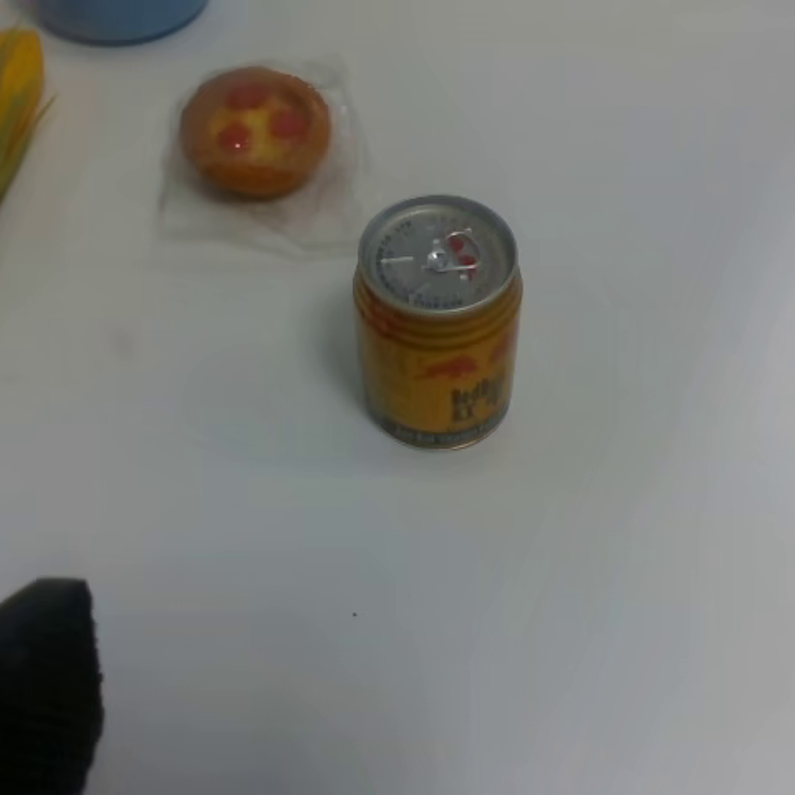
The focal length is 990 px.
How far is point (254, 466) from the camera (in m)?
0.419
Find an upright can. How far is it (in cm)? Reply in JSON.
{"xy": [439, 323], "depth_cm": 35.9}
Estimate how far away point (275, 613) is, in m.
0.382
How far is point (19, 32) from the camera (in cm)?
51.5
